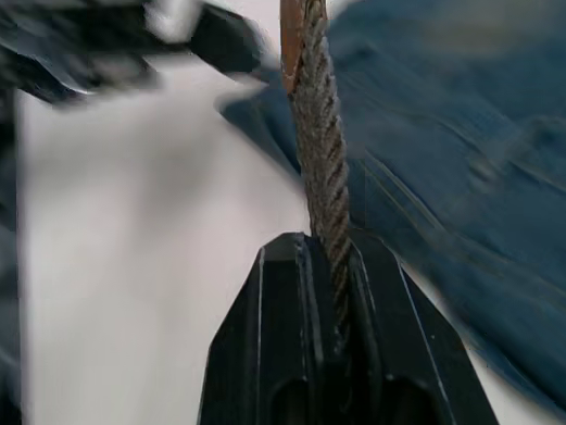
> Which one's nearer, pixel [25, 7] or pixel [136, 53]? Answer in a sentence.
Pretty sure it's pixel [25, 7].
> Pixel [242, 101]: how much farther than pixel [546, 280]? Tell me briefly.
Roughly 0.142 meters.
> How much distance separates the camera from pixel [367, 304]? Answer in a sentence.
The depth is 0.062 meters.
